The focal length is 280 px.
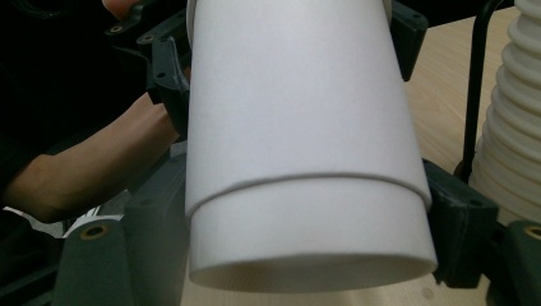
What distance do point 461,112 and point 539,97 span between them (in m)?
0.168

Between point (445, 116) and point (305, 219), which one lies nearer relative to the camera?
point (305, 219)

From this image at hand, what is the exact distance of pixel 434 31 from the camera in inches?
17.49

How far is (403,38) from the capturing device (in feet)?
0.376

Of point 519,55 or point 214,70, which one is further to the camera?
point 519,55

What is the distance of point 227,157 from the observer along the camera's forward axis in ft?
0.188

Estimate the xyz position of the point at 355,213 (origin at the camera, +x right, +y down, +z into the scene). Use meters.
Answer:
(0.016, 0.011, 0.052)

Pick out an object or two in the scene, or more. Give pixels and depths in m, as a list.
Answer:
- cup (299, 128): 0.057 m

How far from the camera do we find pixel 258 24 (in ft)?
0.249

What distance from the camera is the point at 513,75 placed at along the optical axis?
134 mm

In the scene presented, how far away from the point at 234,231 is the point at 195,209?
0.043 ft

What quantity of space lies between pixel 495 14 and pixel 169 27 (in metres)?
0.526

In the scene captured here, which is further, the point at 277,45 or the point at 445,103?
the point at 445,103

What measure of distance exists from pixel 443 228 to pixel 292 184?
45mm

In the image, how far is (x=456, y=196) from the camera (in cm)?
6.8

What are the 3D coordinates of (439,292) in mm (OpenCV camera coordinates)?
(95, 78, 153)

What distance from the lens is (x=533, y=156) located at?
5.15 inches

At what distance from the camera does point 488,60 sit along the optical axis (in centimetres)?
33.7
